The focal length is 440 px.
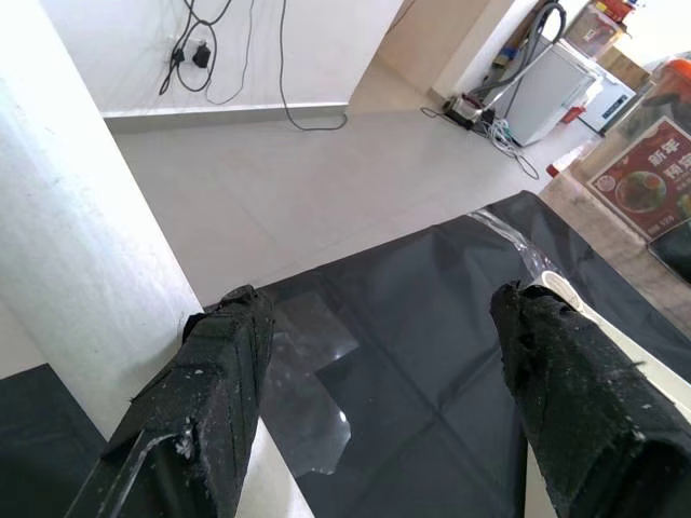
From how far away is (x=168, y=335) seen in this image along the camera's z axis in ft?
0.28

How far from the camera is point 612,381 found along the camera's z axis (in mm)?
65

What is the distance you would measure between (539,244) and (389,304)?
333mm

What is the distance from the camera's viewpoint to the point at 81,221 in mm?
73

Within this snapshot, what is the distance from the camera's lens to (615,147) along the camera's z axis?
91.5 cm

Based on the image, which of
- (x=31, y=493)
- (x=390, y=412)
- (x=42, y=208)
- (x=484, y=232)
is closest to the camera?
(x=42, y=208)

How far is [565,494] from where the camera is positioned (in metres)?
0.07

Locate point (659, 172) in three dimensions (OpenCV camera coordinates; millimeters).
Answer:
(617, -159, 867)

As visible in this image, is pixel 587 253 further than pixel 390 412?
Yes

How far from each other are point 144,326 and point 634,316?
676 mm

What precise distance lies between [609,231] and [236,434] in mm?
1018

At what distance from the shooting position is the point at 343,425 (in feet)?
0.88

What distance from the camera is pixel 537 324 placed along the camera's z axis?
0.08 metres

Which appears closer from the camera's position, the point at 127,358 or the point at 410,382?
the point at 127,358

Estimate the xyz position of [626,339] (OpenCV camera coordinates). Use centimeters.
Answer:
(28.9, 8.8, 45.2)

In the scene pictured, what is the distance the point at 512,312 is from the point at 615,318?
0.57m

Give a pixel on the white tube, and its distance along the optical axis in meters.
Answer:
[75,259], 0.074 meters

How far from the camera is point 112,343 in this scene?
81mm
